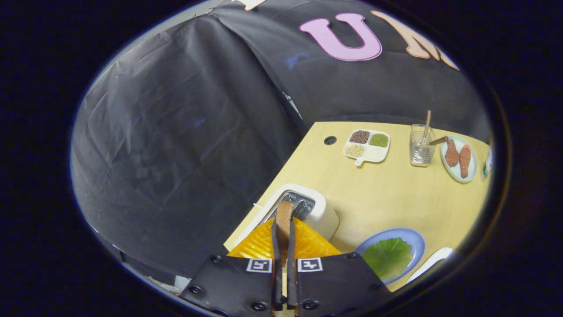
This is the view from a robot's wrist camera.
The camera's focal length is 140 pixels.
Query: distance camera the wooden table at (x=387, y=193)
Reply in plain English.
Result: In this image, the depth of the wooden table at (x=387, y=193) is roughly 0.313 metres.
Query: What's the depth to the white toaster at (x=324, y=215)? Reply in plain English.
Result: Along the camera's viewing axis, the white toaster at (x=324, y=215) is 0.228 metres out.
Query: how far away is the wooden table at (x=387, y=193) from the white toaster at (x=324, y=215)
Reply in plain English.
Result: The Euclidean distance from the white toaster at (x=324, y=215) to the wooden table at (x=387, y=193) measures 0.224 metres.
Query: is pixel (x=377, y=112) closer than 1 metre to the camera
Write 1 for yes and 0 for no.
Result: 1
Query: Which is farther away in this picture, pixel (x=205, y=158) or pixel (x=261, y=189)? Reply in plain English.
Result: For pixel (x=205, y=158) versus pixel (x=261, y=189), the deeper object is pixel (x=261, y=189).
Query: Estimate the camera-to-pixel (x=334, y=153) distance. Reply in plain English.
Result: Pixel (x=334, y=153) lies at roughly 0.511 metres from the camera.
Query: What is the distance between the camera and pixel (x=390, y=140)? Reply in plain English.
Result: Pixel (x=390, y=140) is at a depth of 0.417 metres.
